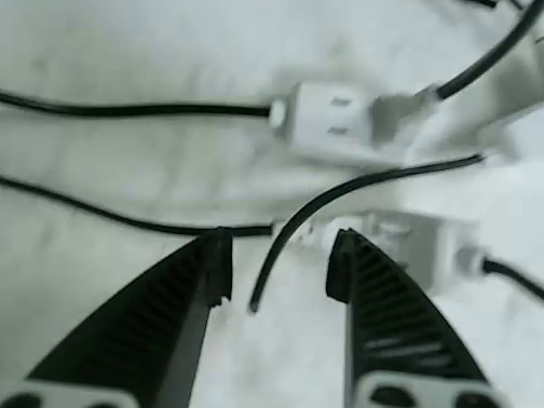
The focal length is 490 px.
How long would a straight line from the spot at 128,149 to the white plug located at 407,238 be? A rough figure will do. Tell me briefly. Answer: About 12 cm.
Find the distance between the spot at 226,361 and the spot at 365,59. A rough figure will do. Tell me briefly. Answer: 14 cm
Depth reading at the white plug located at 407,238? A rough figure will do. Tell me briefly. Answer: About 20 cm from the camera.
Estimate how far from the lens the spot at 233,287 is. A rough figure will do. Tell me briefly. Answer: Approximately 21 cm.
